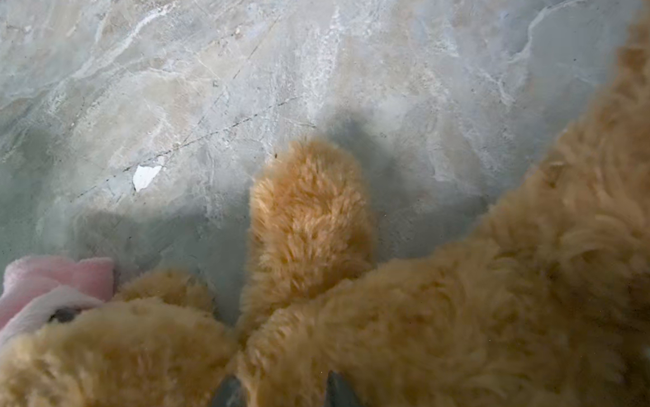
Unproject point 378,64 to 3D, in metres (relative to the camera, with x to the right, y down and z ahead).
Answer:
(0.026, -0.066, 0.191)

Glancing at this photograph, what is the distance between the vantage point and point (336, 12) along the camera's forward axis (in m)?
0.202

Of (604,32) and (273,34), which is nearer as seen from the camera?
(604,32)

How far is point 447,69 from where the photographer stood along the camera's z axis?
18.1 centimetres

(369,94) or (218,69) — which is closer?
(369,94)

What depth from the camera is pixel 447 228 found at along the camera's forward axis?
0.554 feet

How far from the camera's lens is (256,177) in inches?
7.74

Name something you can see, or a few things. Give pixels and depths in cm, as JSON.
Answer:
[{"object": "small white scrap", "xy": [147, 176], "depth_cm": 21.6}]

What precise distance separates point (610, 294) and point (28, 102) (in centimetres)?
34.8

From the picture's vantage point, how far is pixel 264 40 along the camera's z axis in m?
0.211

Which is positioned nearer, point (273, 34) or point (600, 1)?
point (600, 1)

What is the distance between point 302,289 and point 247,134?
0.095 metres

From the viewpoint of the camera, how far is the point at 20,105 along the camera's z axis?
0.857 feet

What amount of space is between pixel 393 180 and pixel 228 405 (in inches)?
4.76

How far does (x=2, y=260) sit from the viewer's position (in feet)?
0.774

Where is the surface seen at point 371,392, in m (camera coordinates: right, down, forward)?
(0.011, 0.044, 0.099)

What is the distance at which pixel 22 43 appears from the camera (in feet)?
0.903

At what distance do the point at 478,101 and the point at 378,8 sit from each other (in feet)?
0.228
